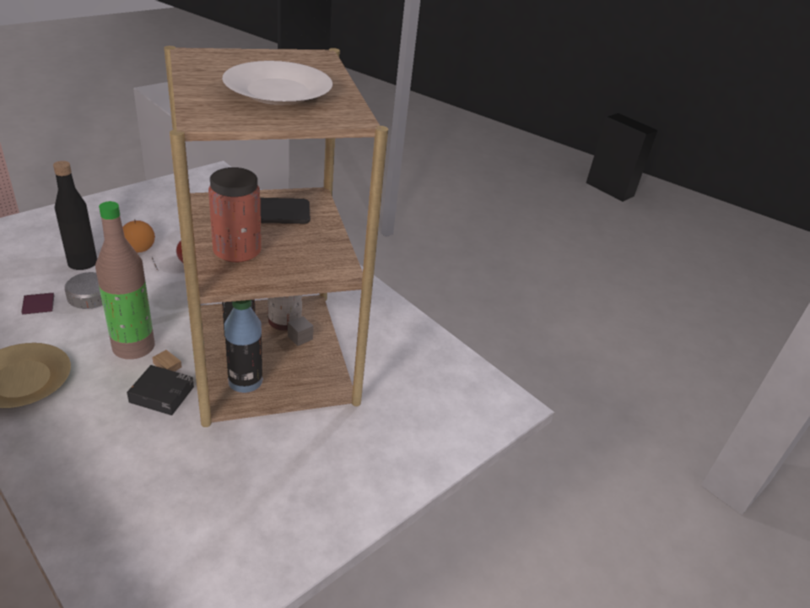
The width of the box at (160, 389) is nine centimetres.
From where the picture was taken, the box at (160, 389) is about one hundred seventeen centimetres away.
From where the picture was taken, the tile at (37, 303) is about one hundred thirty-four centimetres away.
